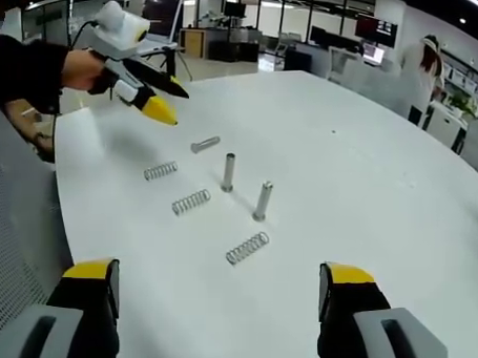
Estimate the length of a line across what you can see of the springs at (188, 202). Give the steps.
Actual span: about 5.8 cm
Edges: (172, 210), (209, 193)
Span in pixels = sqrt((209 - 172)^2 + (210 - 193)^2) = 41 px
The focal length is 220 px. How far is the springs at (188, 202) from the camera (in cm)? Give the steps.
Depth = focal length * actual span / span in pixels = 220 * 5.8 / 41 = 31.1 cm
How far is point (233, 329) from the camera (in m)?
0.168
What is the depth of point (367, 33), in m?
2.115
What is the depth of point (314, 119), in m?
0.555
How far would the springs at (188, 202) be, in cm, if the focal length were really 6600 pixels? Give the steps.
Depth = focal length * actual span / span in pixels = 6600 * 5.8 / 41 = 933.7 cm
